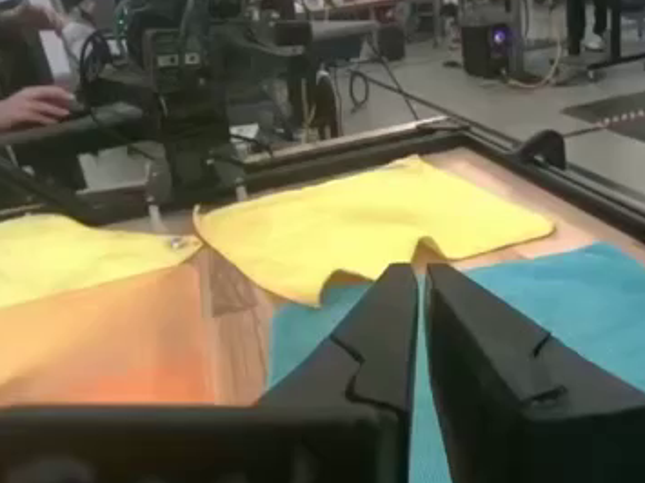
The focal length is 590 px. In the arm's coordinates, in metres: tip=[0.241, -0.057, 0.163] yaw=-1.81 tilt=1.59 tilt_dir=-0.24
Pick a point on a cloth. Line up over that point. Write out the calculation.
Cloth: at (616, 313)
Going straight down, the gripper lands: below the image
Offset right in the image ≈ 0.147 m
Offset up in the image ≈ 0.255 m
Image right, in the arm's axes = (cos(yaw), sin(yaw)) = (cos(-1.81), sin(-1.81)) = (-0.237, -0.972)
Image up, in the arm's axes = (-sin(yaw), cos(yaw)) = (0.972, -0.237)
Move = offset right · image right + offset up · image up = 0.147 · (-0.237, -0.972) + 0.255 · (0.972, -0.237) = (0.213, -0.203) m
Goal = tip + move = (0.241, -0.057) + (0.213, -0.203) = (0.454, -0.260) m
Length of the move = √(0.213² + (-0.203)²) = 0.294 m
Lined up before moving (within 0.02 m)? 0.294 ≥ 0.02, so no
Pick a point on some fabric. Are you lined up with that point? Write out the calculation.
Fabric: at (95, 345)
Going straight down, the gripper lands: below the image
Offset right in the image ≈ -0.220 m
Offset up in the image ≈ 0.258 m
Image right, in the arm's axes = (cos(yaw), sin(yaw)) = (cos(-1.81), sin(-1.81)) = (-0.237, -0.972)
Image up, in the arm's axes = (-sin(yaw), cos(yaw)) = (0.972, -0.237)
Move = offset right · image right + offset up · image up = -0.220 · (-0.237, -0.972) + 0.258 · (0.972, -0.237) = (0.303, 0.153) m
Goal = tip + move = (0.241, -0.057) + (0.303, 0.153) = (0.544, 0.096) m
Length of the move = √(0.303² + 0.153²) = 0.339 m
Lined up (within 0.02 m)? 0.339 ≥ 0.02, so no
